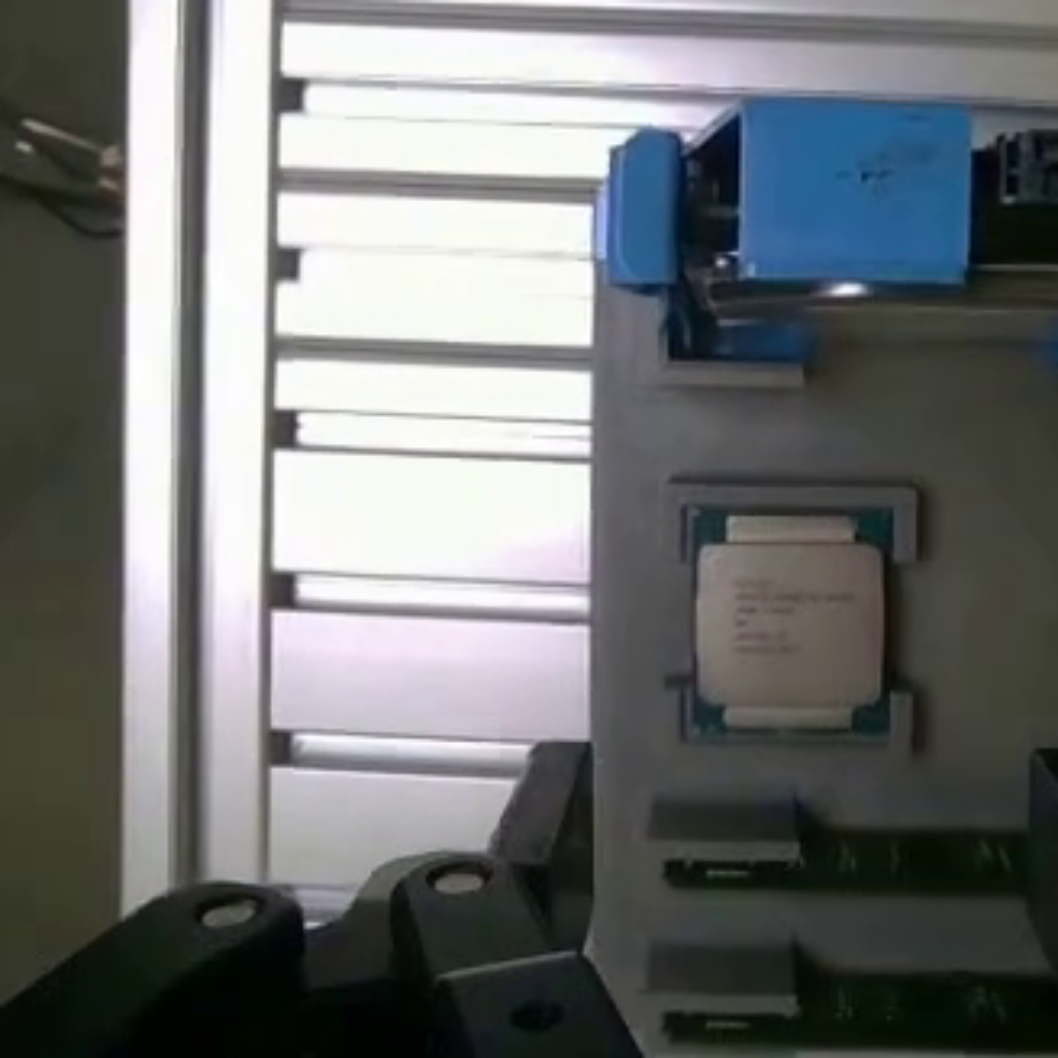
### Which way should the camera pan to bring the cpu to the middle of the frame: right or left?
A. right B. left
A

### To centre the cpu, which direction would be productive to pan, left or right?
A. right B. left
A

